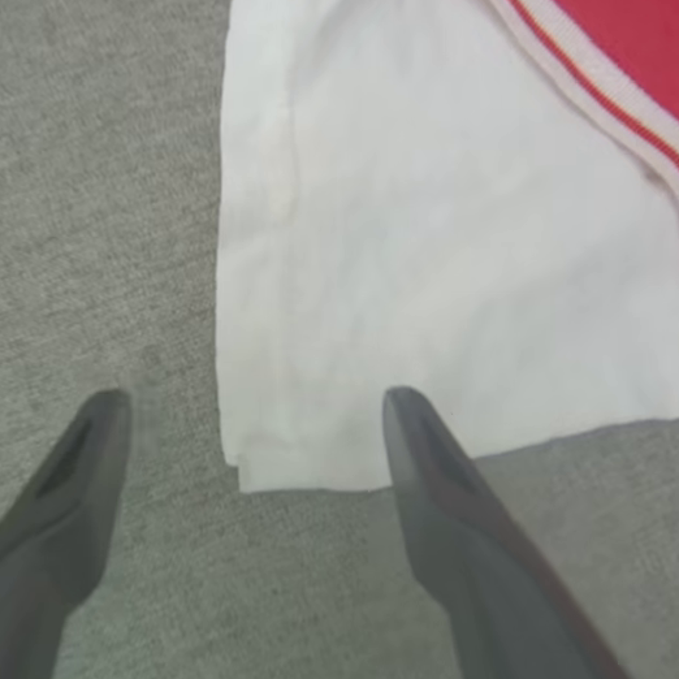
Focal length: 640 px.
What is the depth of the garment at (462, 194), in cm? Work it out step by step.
Real span ~ 10.8 cm
Opposite edges: (220, 215), (655, 178)
Span in pixels = sqrt((655 - 220)**2 + (215 - 178)**2) = 437 px
Distance = focal length * real span / span in pixels = 640 * 10.8 / 437 = 15.8 cm
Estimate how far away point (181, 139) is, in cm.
14.8
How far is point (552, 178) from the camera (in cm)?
15.2
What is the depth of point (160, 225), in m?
0.144
